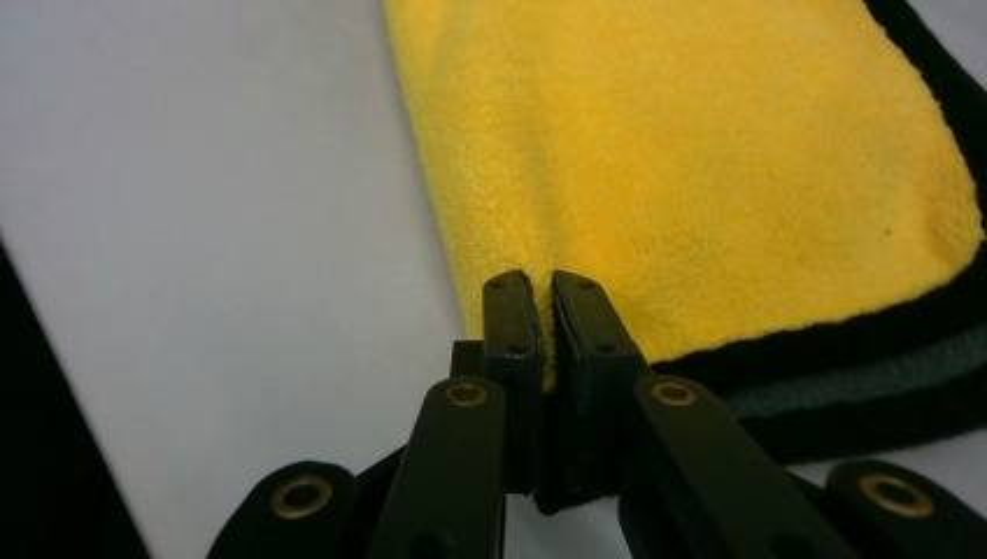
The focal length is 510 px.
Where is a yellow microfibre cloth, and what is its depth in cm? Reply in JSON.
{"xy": [694, 152], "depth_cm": 15.9}
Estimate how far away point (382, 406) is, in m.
0.133
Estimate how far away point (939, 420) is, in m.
0.105
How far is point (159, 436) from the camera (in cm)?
13.3
